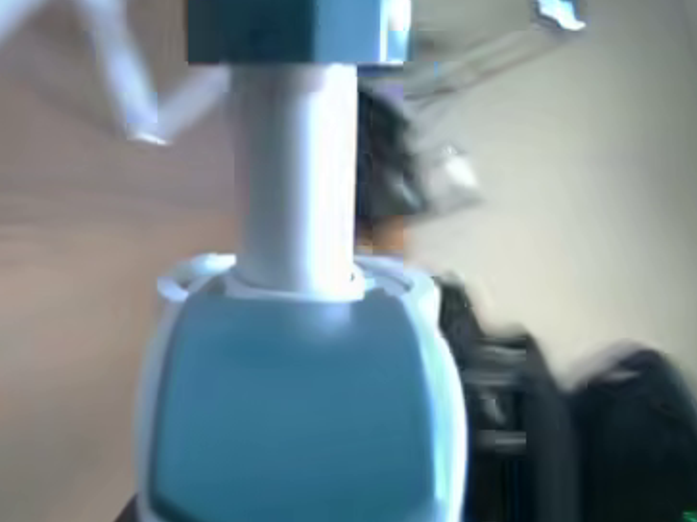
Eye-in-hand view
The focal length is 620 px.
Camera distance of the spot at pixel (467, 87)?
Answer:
roughly 3.30 metres
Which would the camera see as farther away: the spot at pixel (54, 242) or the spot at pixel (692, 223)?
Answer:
the spot at pixel (692, 223)
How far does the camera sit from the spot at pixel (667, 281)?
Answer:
roughly 3.62 metres
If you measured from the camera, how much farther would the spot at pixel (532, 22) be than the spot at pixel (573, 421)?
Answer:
roughly 3.08 metres
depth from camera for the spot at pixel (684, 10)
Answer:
roughly 3.44 metres
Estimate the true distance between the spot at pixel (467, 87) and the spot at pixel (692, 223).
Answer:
roughly 1.44 metres
